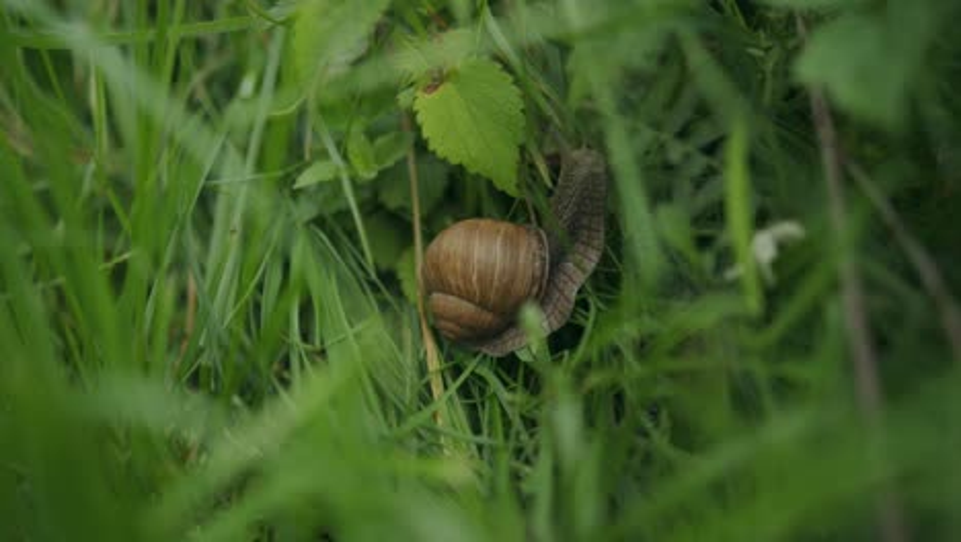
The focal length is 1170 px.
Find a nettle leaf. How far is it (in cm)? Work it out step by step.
Pixel: (475, 122)
Edge pixels: (450, 72), (514, 194)
Apparent size = sqrt((514 - 450)^2 + (194 - 72)^2) = 138 px
Real size ≈ 4.0 cm
Depth = focal length * real size / apparent size = 1170 * 4.0 / 138 = 33.9 cm
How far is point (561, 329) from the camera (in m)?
0.368
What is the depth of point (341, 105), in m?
0.376
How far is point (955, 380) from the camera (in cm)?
25.3
